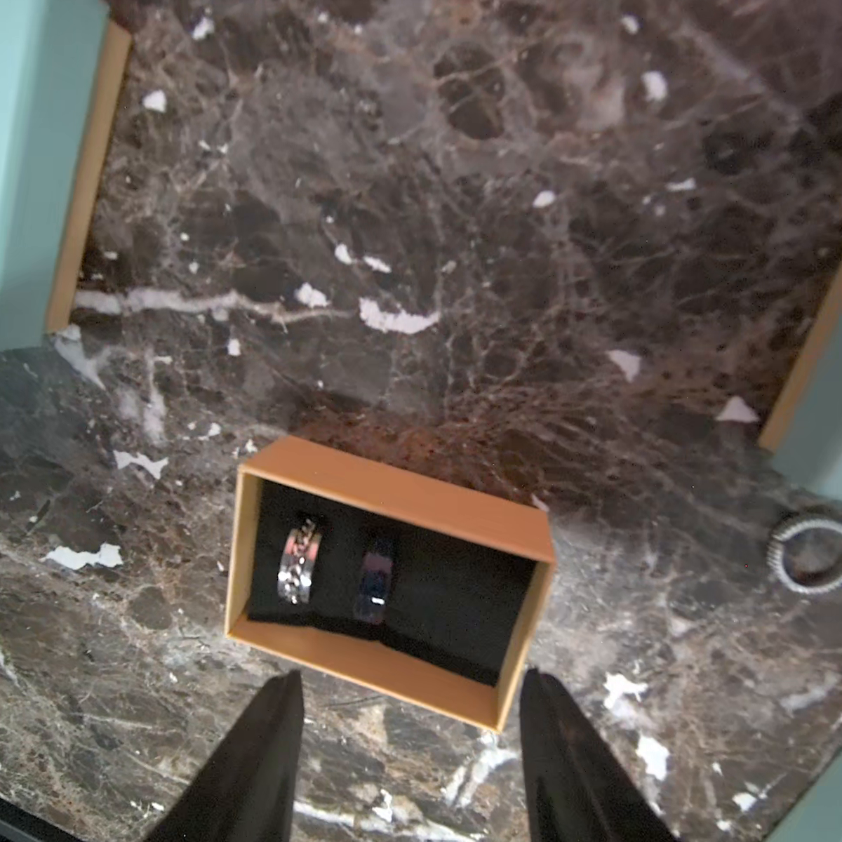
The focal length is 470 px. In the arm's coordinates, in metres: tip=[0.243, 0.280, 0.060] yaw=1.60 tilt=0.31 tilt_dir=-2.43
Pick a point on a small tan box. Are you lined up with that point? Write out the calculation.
Small tan box: at (480, 518)
Going straight down, the gripper lands at: (433, 604)
Error right in the picture ~ 0.012 m
Error up in the picture ~ 0.027 m
Picture right, in the arm's axes = (cos(yaw), sin(yaw)) = (cos(1.60), sin(1.60)) = (-0.029, 1.000)
Picture up, in the arm's axes = (-sin(yaw), cos(yaw)) = (-1.000, -0.029)
Move = error right * picture right + error up * picture up = 0.012 * (-0.029, 1.000) + 0.027 * (-1.000, -0.029) = (-0.027, 0.011) m
New position = tip + move = (0.243, 0.280) + (-0.027, 0.011) = (0.216, 0.291) m
Distance to move = sqrt((-0.027)**2 + 0.011**2) = 0.029 m
Lined up (within 0.02 m)? 0.029 >= 0.02, so no
